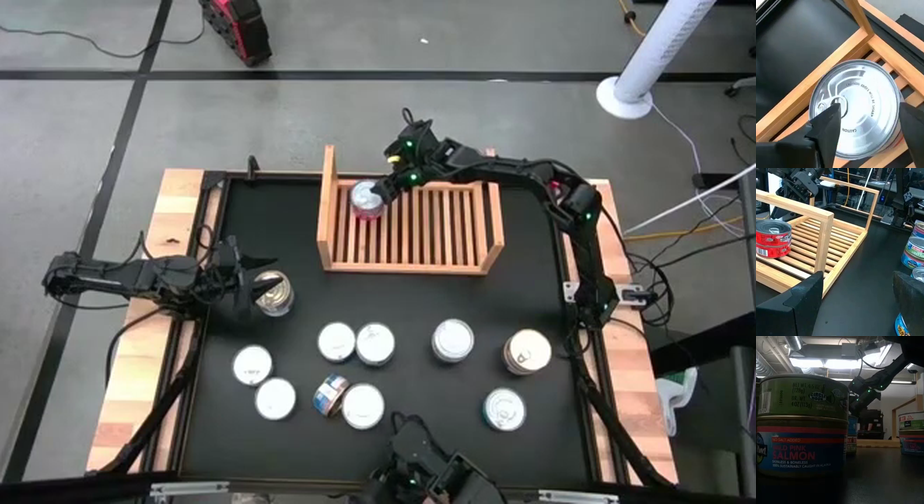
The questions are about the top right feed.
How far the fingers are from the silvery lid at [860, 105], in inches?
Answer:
0.8 inches
